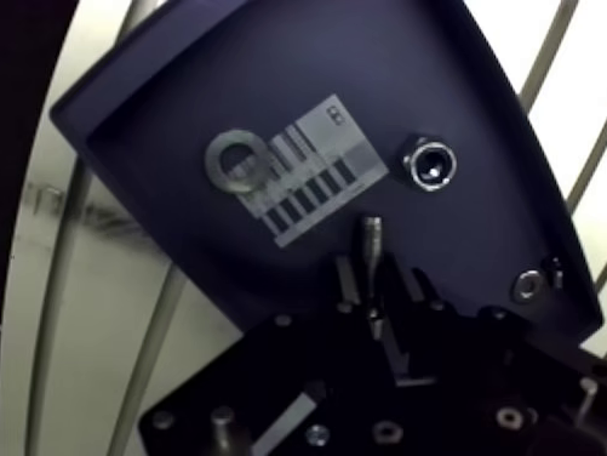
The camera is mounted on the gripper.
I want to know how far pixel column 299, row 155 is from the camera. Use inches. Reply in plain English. It's roughly 6.5 inches from the lens.
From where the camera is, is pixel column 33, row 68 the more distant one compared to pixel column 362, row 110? Yes
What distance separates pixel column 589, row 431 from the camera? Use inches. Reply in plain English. Somewhere near 3.6 inches.
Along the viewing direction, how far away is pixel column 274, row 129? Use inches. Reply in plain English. Roughly 6.3 inches from the viewpoint.
